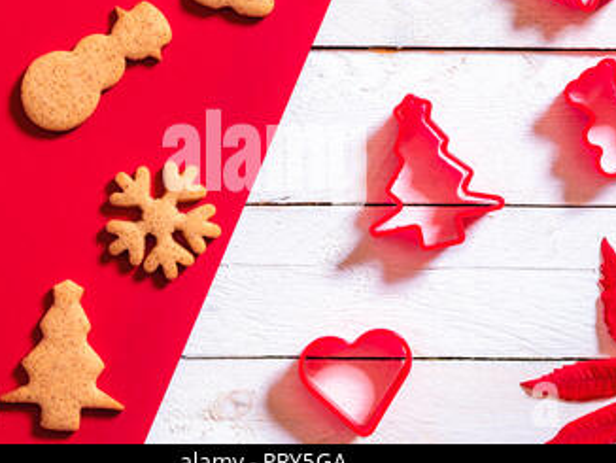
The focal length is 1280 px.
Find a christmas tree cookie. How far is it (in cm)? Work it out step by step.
Position in the image: (63, 367)
Edges: (61, 431), (67, 282)
Size in pixels = sqrt((67 - 61)^2 + (431 - 282)^2) = 149 px
True size ≈ 7.3 cm
Depth = focal length * true size / size in pixels = 1280 * 7.3 / 149 = 62.7 cm
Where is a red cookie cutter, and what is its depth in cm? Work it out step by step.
Position in the image: (429, 184)
Edges: (409, 95), (444, 246)
Size in pixels = sqrt((444 - 409)^2 + (246 - 95)^2) = 155 px
True size ≈ 7.7 cm
Depth = focal length * true size / size in pixels = 1280 * 7.7 / 155 = 63.6 cm
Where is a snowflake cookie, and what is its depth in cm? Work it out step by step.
Position in the image: (163, 220)
Edges: (152, 273), (174, 163)
Size in pixels = sqrt((174 - 152)^2 + (273 - 163)^2) = 112 px
True size ≈ 5.5 cm
Depth = focal length * true size / size in pixels = 1280 * 5.5 / 112 = 62.9 cm
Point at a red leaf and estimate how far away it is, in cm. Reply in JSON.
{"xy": [596, 378], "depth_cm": 64.3}
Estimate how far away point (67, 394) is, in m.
0.625
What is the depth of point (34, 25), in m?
0.624
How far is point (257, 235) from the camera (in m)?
0.639
